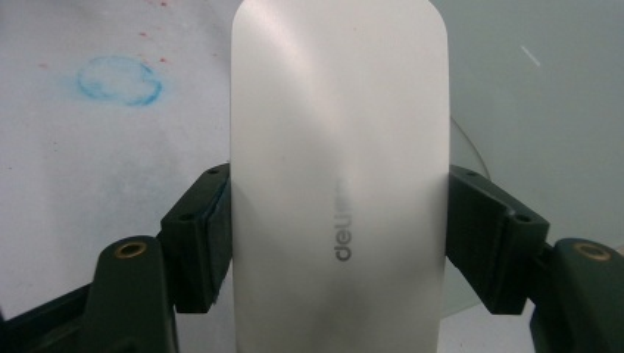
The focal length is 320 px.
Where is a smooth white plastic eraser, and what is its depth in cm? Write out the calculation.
Position in the image: (340, 61)
Edge pixels: (231, 176), (446, 176)
Size in the image = 446 - 231 = 215 px
Real size ≈ 5.9 cm
Distance from the camera = focal length · real size / size in the image = 320 · 5.9 / 215 = 8.8 cm
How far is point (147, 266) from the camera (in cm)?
6.0
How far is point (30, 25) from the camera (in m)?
0.206
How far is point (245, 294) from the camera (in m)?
0.090
